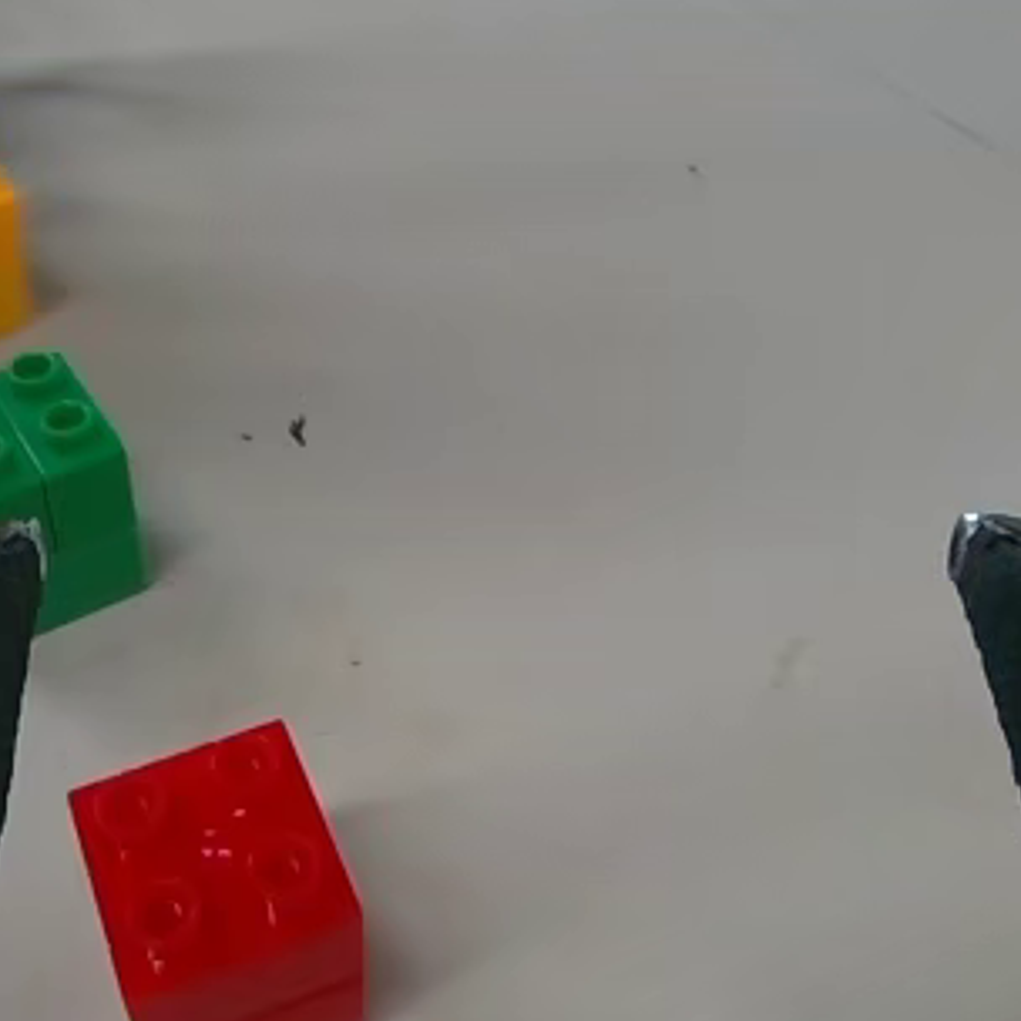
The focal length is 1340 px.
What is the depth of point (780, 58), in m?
0.411
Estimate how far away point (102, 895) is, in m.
0.161
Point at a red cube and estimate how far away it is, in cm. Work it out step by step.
Pixel: (216, 905)
Edges: (113, 954), (347, 870)
Size in the image = √((347 − 113)² + (954 − 870)²) = 249 px
True size ≈ 2.9 cm
Distance = focal length × true size ÷ size in the image = 1340 × 2.9 ÷ 249 = 15.6 cm
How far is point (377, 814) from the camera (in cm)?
20.8
